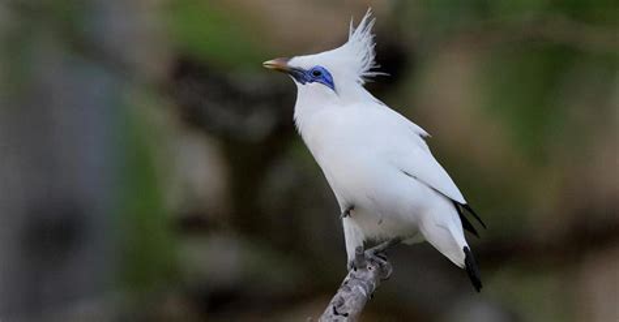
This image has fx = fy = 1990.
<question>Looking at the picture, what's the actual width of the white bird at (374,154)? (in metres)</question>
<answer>0.080m</answer>
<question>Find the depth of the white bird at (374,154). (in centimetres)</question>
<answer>146.8cm</answer>
